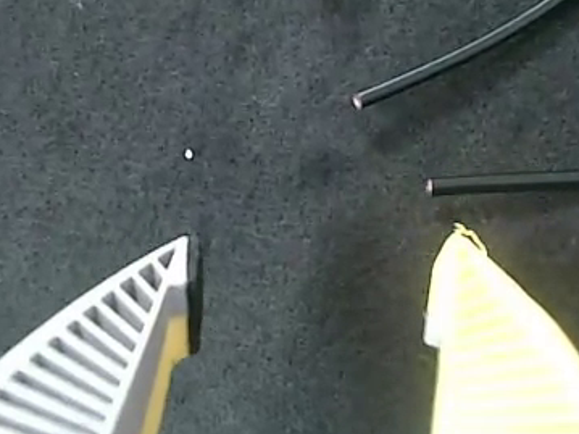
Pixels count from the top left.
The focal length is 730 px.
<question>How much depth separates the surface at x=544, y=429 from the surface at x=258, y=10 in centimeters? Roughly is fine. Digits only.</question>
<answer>8</answer>
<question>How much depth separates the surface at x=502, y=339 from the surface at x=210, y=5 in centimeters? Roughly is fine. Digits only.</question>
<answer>7</answer>
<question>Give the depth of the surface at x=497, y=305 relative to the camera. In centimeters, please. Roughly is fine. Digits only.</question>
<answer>11</answer>
